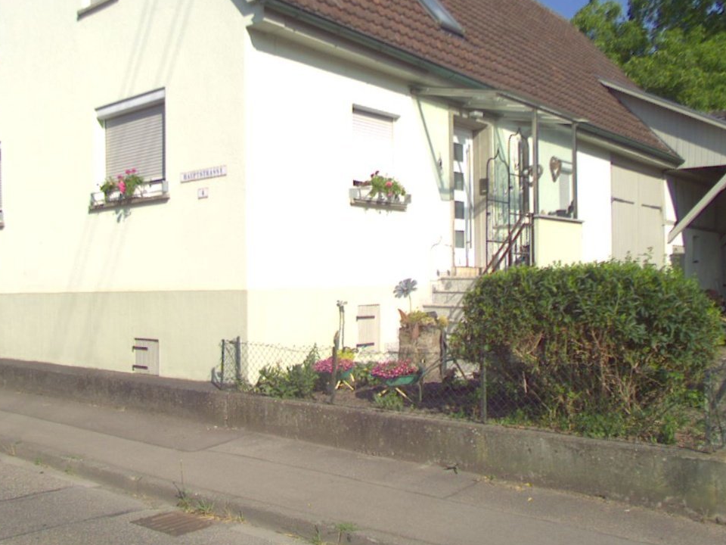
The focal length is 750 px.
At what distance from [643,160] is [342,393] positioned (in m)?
11.7

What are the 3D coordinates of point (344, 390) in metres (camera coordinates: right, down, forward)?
(-0.21, 1.17, 7.77)

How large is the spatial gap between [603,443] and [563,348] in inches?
33.9

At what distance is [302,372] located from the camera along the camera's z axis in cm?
853

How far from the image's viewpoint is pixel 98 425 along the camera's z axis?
29.0 ft

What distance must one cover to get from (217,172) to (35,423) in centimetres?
453

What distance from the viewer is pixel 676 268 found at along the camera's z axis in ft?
64.3

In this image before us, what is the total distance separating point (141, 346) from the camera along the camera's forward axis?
29.3ft

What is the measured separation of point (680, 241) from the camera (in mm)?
19324

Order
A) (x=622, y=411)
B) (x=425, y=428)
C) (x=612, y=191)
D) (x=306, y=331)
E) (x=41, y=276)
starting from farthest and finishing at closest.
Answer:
(x=612, y=191), (x=41, y=276), (x=306, y=331), (x=425, y=428), (x=622, y=411)

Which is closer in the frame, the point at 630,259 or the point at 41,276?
the point at 41,276

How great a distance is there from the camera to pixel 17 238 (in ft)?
35.7

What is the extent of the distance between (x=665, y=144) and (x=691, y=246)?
2884 mm

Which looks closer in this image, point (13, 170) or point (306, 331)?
point (306, 331)

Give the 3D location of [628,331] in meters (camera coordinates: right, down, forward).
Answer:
(1.79, 0.40, 5.48)

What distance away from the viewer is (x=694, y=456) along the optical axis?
598cm

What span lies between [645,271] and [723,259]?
248 inches

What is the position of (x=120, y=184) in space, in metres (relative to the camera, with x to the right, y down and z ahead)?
(-3.17, -1.12, 9.54)

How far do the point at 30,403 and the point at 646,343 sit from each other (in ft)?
26.1

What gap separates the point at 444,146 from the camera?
11204 millimetres

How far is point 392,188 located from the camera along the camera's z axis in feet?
33.7

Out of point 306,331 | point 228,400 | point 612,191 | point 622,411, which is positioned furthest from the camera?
point 612,191

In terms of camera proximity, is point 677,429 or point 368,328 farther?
point 368,328
